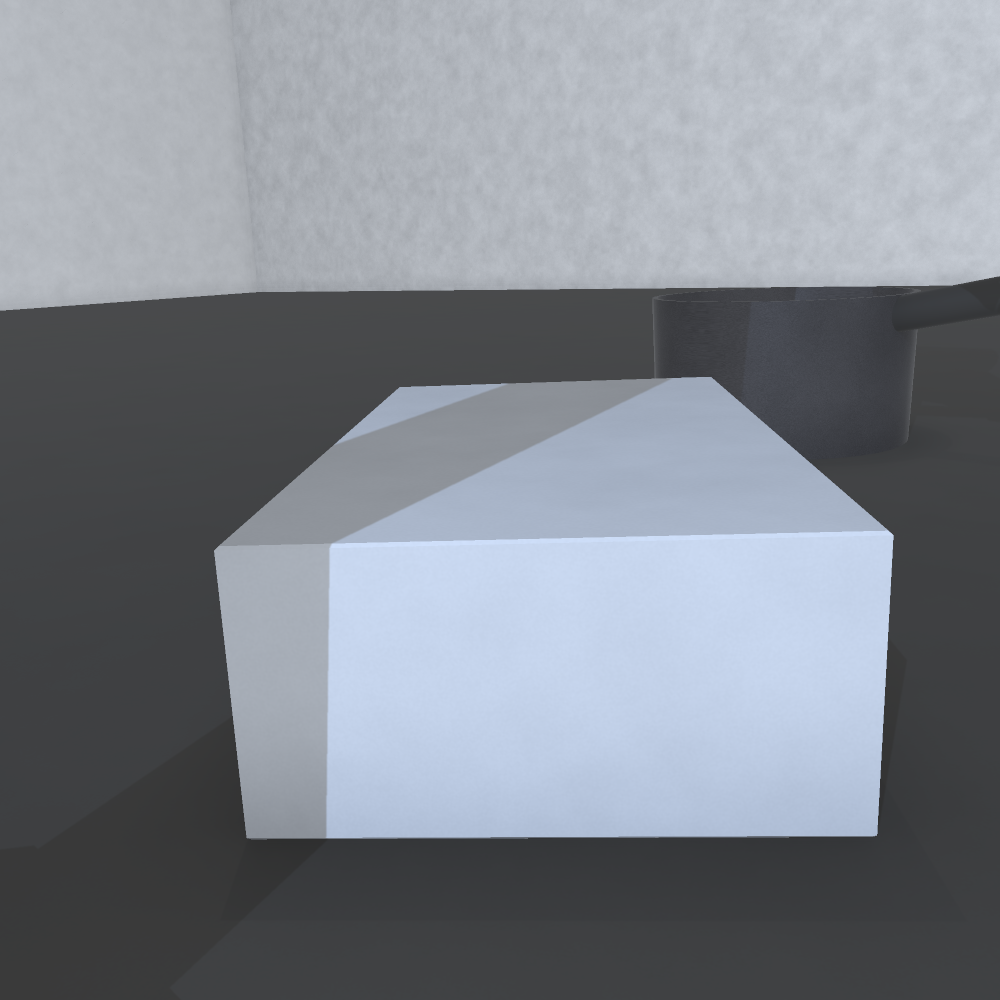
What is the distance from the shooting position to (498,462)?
294 millimetres

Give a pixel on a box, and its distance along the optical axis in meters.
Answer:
[558,625], 0.219 meters

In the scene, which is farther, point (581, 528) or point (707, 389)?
point (707, 389)

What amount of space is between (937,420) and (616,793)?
1.919 ft

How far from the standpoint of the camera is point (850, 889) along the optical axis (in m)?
0.210

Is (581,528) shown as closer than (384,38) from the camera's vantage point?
Yes

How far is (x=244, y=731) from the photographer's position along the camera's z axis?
229 mm

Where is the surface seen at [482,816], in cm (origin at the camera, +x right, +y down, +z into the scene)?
(-0.4, 7.2, 23.1)

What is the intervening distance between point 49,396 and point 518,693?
982 millimetres

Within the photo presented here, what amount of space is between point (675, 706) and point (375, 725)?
6.7 cm

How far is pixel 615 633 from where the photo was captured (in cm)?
21.9

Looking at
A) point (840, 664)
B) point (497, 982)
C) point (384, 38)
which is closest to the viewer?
point (497, 982)

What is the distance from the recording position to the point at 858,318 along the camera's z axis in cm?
59.5

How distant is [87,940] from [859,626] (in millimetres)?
171

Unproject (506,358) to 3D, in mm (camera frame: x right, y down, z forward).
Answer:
(8, -174, 1250)

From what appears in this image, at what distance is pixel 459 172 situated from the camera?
3.356 meters

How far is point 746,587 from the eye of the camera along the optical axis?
0.703ft

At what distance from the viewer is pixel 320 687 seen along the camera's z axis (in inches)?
8.89
